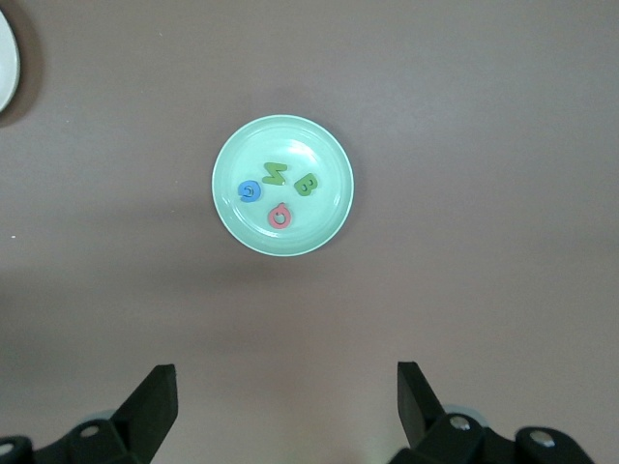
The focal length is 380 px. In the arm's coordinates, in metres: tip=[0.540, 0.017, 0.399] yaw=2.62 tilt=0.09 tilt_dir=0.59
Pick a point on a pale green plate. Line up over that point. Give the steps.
Pale green plate: pixel (319, 227)
Where the gripper would land: (312, 220)
Error right in the image ≈ 0.010 m
Error up in the image ≈ -0.010 m
Image right, in the arm's axes = (cos(yaw), sin(yaw)) = (cos(2.62), sin(2.62)) = (-0.867, 0.498)
Image up, in the arm's axes = (-sin(yaw), cos(yaw)) = (-0.498, -0.867)
Move = error right * image right + error up * image up = 0.010 * (-0.867, 0.498) + (-0.010) * (-0.498, -0.867) = (-0.004, 0.014) m
Goal = tip + move = (0.540, 0.017) + (-0.004, 0.014) = (0.536, 0.031) m
Length of the move = sqrt((-0.004)^2 + 0.014^2) = 0.015 m
Lined up to begin with (within 0.02 m)? 0.015 < 0.02, so yes
